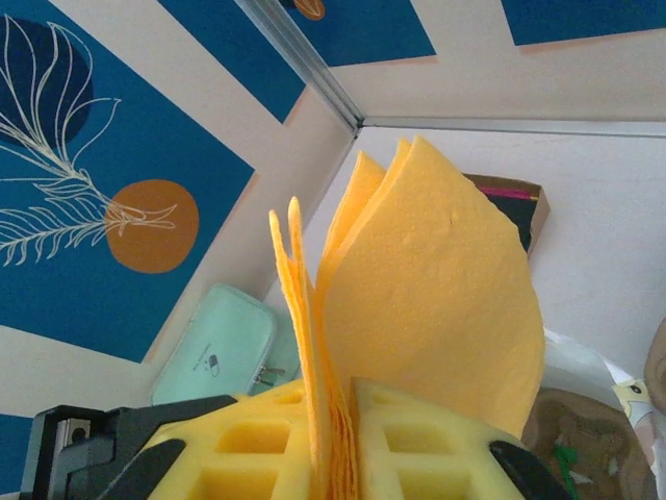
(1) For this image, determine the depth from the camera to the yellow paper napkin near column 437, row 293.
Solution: 4.6 in
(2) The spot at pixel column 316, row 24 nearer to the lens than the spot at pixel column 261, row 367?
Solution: no
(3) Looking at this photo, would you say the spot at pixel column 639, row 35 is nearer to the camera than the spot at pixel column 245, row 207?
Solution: yes
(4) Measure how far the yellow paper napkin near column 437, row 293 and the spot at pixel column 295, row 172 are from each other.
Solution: 30.5 in
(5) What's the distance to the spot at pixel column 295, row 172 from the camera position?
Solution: 34.0 in
